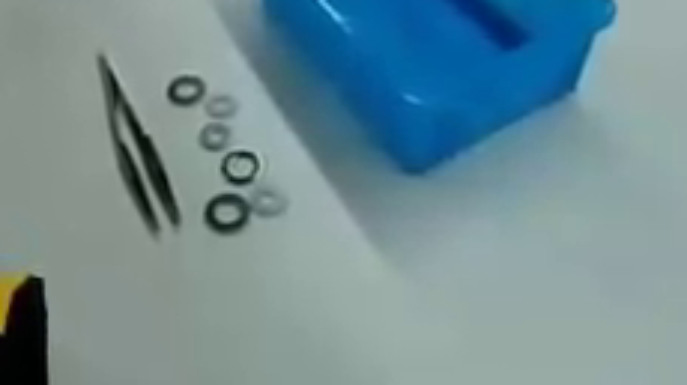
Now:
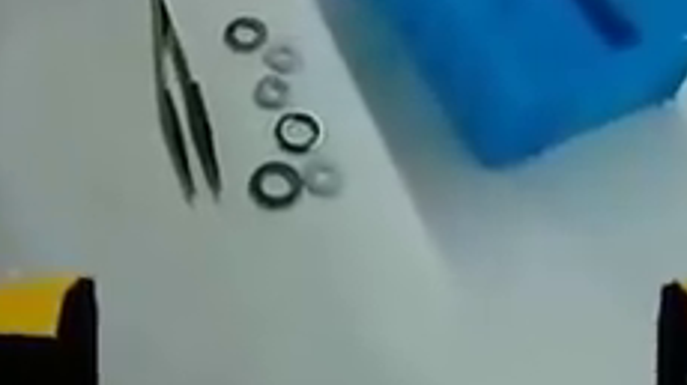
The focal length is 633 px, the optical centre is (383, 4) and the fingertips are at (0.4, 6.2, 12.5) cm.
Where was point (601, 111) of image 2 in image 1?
[508, 112]
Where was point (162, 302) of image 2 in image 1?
[129, 327]
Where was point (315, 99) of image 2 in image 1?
[253, 137]
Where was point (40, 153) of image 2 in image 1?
[17, 212]
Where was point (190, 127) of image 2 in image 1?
[147, 173]
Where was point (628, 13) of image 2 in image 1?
[524, 24]
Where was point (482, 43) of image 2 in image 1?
[392, 69]
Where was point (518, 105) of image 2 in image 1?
[429, 118]
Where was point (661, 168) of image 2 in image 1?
[570, 157]
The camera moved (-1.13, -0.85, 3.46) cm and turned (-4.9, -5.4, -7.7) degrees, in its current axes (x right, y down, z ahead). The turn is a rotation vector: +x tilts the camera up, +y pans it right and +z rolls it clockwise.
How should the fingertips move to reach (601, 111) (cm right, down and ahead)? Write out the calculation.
Match in image 1: (508, 112)
Lens distortion: too large to triangulate
Depth by eye ≈ 23.5 cm
Right of the camera ≈ 8.6 cm
Down from the camera ≈ 4.2 cm
Offset = (right, down, depth) - fingertips = (8.6, 4.2, 23.5) - (0.4, 6.2, 12.5) = (8.2, -2.0, 11.0) cm
If I closed now, would that point be between the fingertips? no
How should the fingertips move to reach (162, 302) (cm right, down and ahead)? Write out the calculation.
Match in image 1: (129, 327)
Lens distortion: too large to triangulate
Depth by eye ≈ 18.2 cm
Right of the camera ≈ -7.2 cm
Down from the camera ≈ 9.8 cm
Offset = (right, down, depth) - fingertips = (-7.2, 9.8, 18.2) - (0.4, 6.2, 12.5) = (-7.6, 3.6, 5.7) cm
If I closed now, would that point be between the fingertips? no
